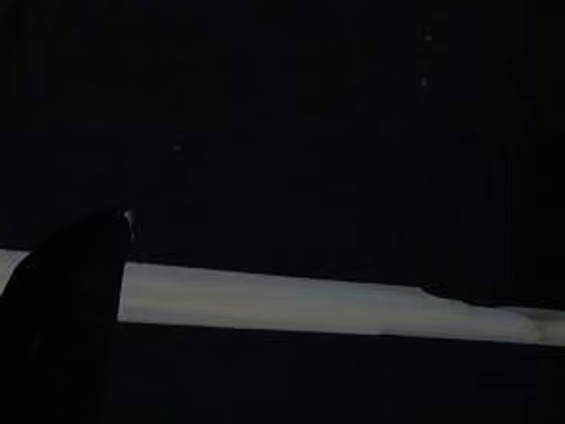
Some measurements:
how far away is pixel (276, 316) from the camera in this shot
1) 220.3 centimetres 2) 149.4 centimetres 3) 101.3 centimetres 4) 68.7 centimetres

4) 68.7 centimetres

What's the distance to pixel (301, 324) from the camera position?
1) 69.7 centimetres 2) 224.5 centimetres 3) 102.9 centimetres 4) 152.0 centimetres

1) 69.7 centimetres

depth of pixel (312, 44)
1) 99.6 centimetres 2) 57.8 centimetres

2) 57.8 centimetres

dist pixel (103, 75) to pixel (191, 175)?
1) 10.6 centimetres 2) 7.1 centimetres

1) 10.6 centimetres

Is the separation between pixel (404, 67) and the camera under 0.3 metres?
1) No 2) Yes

1) No

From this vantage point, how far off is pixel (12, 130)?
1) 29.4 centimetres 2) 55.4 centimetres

2) 55.4 centimetres

